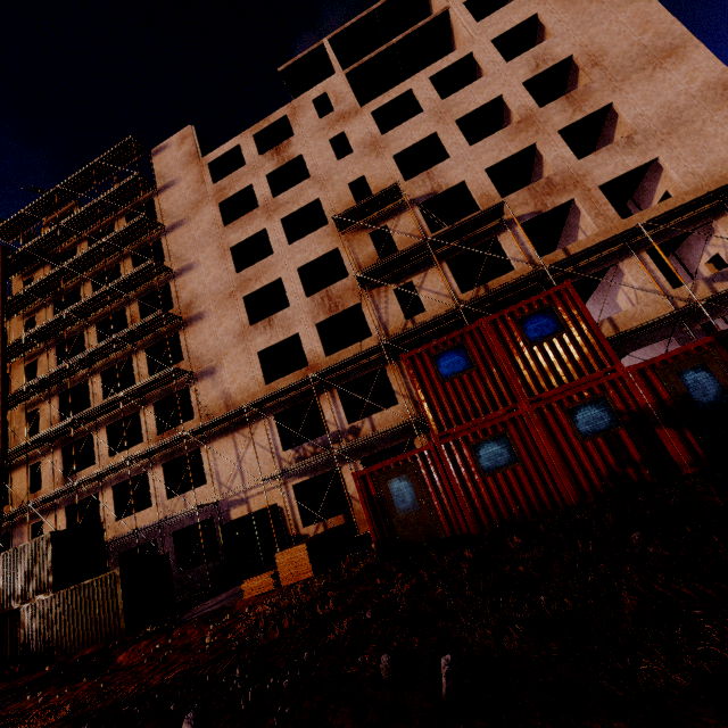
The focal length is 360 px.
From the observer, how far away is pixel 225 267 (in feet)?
79.2

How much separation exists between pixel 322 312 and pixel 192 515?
13712 millimetres

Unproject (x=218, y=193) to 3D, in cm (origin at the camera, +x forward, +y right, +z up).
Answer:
(2595, -1034, 1212)

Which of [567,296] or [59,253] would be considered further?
[59,253]

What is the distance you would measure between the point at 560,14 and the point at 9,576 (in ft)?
134

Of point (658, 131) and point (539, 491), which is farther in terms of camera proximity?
point (658, 131)

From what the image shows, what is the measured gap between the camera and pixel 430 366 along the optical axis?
33.7ft

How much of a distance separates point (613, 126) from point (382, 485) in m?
23.3

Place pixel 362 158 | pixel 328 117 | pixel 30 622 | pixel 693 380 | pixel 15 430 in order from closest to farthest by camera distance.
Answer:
pixel 693 380 < pixel 30 622 < pixel 362 158 < pixel 328 117 < pixel 15 430

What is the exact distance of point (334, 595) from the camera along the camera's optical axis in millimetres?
8461

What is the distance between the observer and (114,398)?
873 inches

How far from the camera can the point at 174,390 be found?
23.1 m

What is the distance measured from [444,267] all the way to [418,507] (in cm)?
1358

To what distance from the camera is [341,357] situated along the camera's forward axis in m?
20.0

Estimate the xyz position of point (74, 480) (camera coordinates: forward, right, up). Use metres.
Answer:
(21.61, -17.19, -6.92)

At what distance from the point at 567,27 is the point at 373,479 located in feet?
88.0

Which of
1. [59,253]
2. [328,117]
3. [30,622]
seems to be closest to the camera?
[30,622]

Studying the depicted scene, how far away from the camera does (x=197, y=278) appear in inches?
973

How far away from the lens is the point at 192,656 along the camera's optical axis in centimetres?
804

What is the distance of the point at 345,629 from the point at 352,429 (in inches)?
508

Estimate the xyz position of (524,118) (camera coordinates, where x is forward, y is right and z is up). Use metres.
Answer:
(19.94, 8.82, 13.43)

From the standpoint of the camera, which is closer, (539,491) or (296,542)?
(539,491)

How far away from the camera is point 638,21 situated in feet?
63.1
